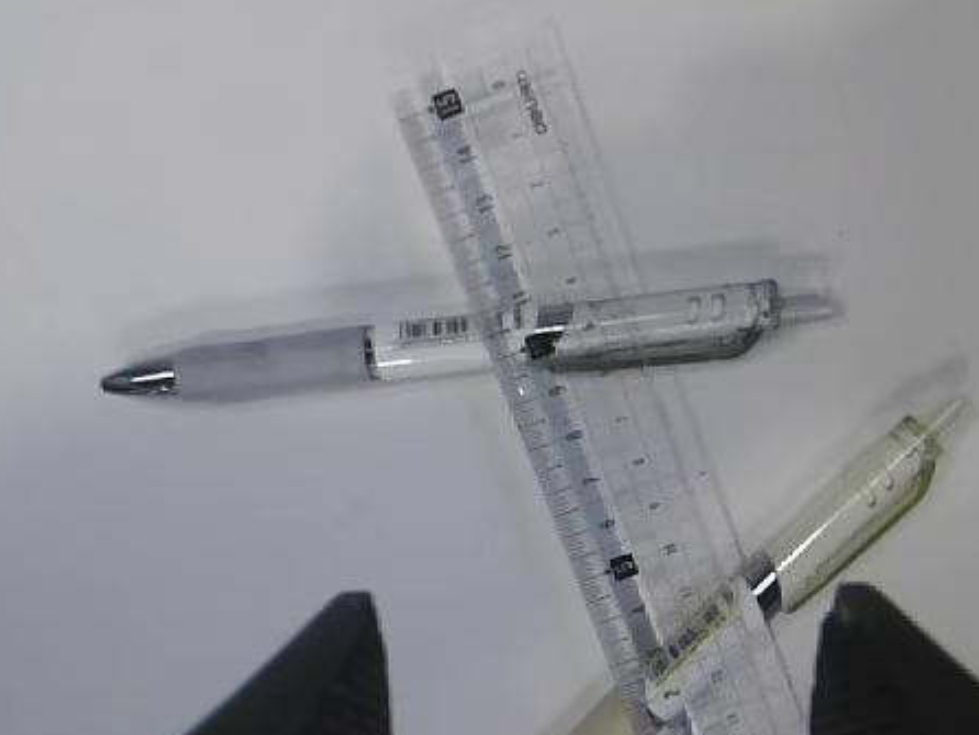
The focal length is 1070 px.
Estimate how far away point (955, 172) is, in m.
0.23
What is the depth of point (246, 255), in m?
0.22
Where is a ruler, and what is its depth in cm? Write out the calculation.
Pixel: (499, 137)
Edge pixels: (528, 449), (681, 394)
Size in the image = sqrt((681 - 528)**2 + (449 - 394)**2) = 163 px
Physical size ~ 3.5 cm
Depth = focal length * physical size / size in the image = 1070 * 3.5 / 163 = 23.0 cm
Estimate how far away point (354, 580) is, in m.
0.24
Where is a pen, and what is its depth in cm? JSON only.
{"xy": [883, 483], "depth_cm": 22.8}
